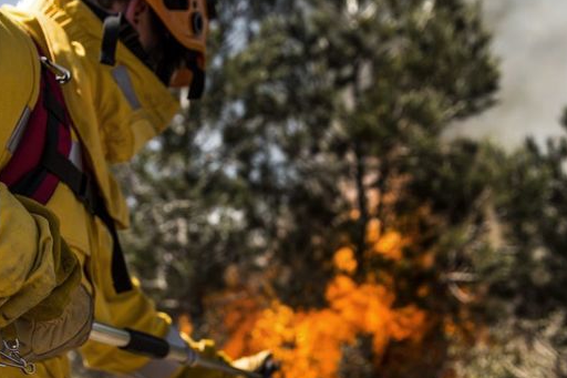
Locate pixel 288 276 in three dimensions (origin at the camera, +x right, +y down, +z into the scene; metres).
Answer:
(0.10, 1.84, 14.22)

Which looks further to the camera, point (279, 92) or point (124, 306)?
point (279, 92)

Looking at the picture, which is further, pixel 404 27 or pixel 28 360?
pixel 404 27

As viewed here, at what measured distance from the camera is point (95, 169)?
1.83 m

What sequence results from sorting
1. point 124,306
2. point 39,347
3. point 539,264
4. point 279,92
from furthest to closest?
1. point 279,92
2. point 539,264
3. point 124,306
4. point 39,347

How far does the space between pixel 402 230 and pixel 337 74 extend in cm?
365

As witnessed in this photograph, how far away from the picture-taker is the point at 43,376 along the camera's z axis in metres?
1.70

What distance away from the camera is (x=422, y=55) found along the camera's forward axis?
14.2 m

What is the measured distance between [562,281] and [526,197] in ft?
5.14

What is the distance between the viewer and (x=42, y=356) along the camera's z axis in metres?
1.38

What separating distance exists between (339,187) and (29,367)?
44.5 ft

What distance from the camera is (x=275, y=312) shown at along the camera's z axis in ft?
45.3

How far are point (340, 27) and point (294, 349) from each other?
7.06 metres

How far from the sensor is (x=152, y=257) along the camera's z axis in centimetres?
1289

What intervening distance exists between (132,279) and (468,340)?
11.4 metres

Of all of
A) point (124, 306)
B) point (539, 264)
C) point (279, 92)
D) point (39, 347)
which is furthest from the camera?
point (279, 92)

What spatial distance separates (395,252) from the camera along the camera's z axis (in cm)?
1433

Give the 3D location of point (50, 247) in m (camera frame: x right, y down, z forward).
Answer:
(-0.45, 0.11, 1.28)

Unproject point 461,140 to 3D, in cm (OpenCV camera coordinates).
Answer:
(366, -98, 1470)

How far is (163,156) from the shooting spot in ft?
44.2

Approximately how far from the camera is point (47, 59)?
1.71m

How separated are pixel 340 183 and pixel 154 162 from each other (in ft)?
13.3

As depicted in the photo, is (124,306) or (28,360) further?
(124,306)
